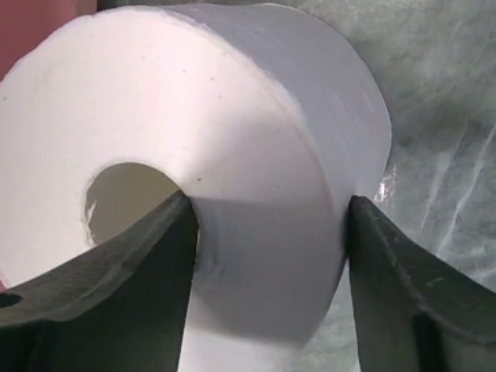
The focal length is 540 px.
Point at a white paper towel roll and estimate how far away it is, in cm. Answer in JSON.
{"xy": [252, 104], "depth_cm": 12.5}
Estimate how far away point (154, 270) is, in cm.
10.2
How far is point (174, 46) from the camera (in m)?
0.13
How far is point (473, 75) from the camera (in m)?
0.21
